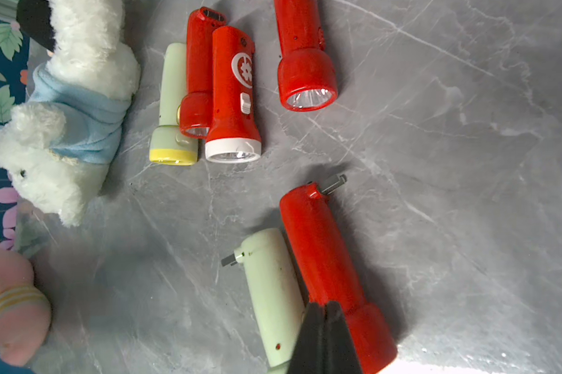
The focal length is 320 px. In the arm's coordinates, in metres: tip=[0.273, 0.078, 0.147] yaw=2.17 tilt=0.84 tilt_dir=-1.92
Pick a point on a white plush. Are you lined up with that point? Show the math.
White plush: at (92, 62)
Where the gripper would land, going straight down: (431, 257)
Gap right in the picture ≈ -0.333 m
Gap up in the picture ≈ 0.175 m
Picture right, in the arm's axes = (cos(yaw), sin(yaw)) = (cos(2.17), sin(2.17)) = (-0.564, 0.826)
Picture up, in the arm's axes = (-sin(yaw), cos(yaw)) = (-0.826, -0.564)
Move = gap right * picture right + gap up * picture up = -0.333 * (-0.564, 0.826) + 0.175 * (-0.826, -0.564) = (0.043, -0.374) m
Target = tip + move = (0.273, 0.078) + (0.043, -0.374) = (0.316, -0.296) m
Length of the move = sqrt(0.043^2 + (-0.374)^2) = 0.376 m
Lined up (within 0.02 m)? 0.376 >= 0.02, so no
